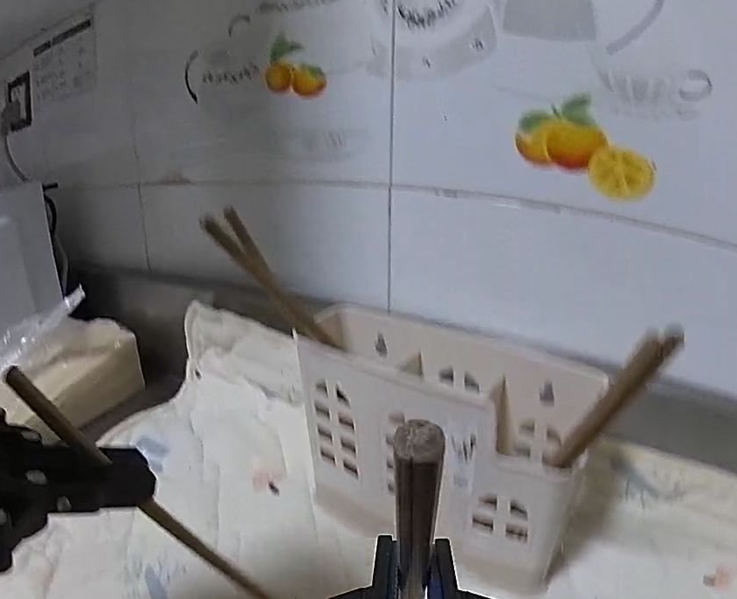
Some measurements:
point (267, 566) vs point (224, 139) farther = Point (224, 139)
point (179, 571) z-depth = 33 cm
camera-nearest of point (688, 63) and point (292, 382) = Point (688, 63)
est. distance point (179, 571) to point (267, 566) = 7 cm
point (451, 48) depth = 37 cm
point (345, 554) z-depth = 35 cm
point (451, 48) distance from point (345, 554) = 38 cm
